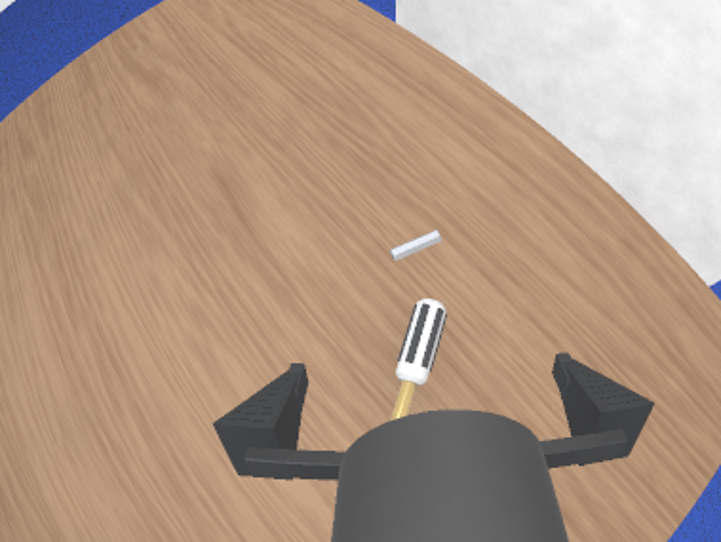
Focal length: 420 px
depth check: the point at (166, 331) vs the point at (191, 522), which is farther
The point at (166, 331)

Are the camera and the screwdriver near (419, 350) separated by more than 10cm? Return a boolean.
True

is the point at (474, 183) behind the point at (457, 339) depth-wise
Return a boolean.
True

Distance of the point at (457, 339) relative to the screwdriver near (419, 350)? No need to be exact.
4cm

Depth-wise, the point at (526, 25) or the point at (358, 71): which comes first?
The point at (358, 71)

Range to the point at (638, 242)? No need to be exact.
28cm

